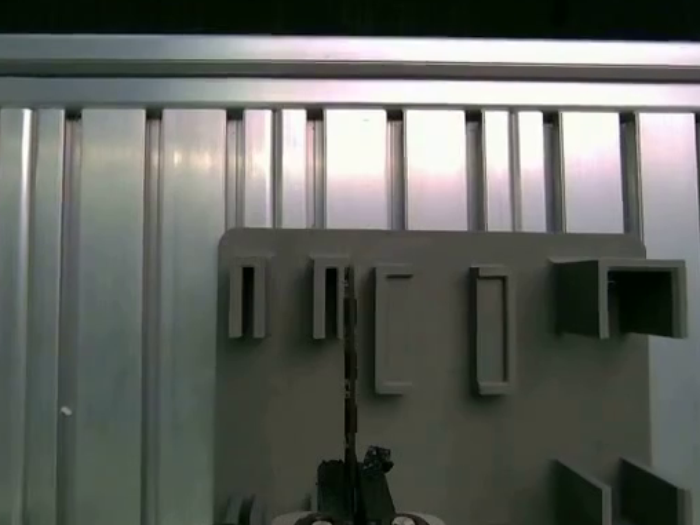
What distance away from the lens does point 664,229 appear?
283 millimetres

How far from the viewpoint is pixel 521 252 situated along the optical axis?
10.60 inches

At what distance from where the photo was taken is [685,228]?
0.284 meters

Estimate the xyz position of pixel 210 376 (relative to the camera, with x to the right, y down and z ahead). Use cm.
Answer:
(-6.6, 5.4, 25.6)

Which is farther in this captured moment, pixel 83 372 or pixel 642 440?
pixel 642 440

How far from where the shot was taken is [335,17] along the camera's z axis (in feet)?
3.434

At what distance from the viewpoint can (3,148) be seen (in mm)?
251

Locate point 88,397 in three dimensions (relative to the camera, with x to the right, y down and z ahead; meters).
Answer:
(-0.123, 0.064, 0.251)

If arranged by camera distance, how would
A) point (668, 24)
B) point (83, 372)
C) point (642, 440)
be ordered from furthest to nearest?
point (668, 24) → point (642, 440) → point (83, 372)

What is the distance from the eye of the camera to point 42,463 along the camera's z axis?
0.814 ft

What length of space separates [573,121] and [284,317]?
17.4 cm

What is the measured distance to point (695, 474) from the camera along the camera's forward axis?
0.279 m

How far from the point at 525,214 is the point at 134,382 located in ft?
0.677

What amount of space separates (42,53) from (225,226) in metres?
0.123

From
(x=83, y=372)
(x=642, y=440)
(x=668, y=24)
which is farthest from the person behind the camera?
(x=668, y=24)

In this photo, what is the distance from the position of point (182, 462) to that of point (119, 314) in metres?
0.076

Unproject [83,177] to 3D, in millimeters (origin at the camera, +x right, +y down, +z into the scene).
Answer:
(-128, -41, 254)

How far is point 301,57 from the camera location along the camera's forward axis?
26.5 cm

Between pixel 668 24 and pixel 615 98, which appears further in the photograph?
pixel 668 24

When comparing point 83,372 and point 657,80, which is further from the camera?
point 657,80

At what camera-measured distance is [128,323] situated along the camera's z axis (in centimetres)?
25.3

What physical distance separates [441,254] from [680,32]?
3.823ft

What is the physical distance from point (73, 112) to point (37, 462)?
16.9 cm
